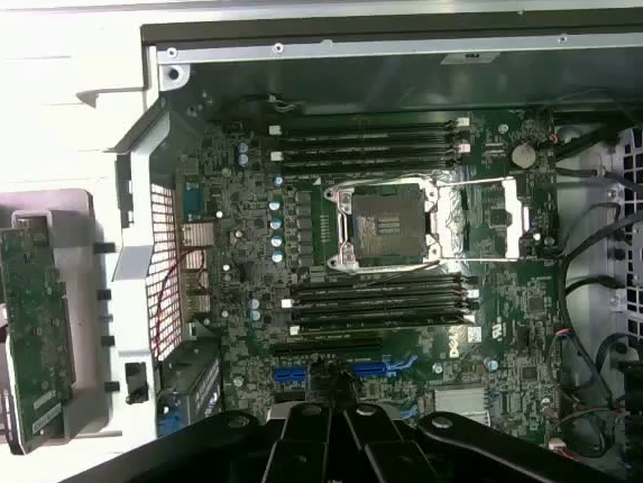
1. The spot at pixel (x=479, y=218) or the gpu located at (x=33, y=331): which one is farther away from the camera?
spot at pixel (x=479, y=218)
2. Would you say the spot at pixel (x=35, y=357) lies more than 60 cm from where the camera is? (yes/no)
no
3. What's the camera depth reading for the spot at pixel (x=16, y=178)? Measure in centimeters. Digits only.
36.3
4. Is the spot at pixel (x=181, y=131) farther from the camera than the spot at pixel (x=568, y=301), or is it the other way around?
spot at pixel (x=568, y=301)
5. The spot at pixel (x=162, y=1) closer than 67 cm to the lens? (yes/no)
yes
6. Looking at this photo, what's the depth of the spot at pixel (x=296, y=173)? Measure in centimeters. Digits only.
35.6
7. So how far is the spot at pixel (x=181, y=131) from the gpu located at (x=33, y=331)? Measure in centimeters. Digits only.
18.3
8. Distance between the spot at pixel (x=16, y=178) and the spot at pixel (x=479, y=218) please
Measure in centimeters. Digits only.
39.0
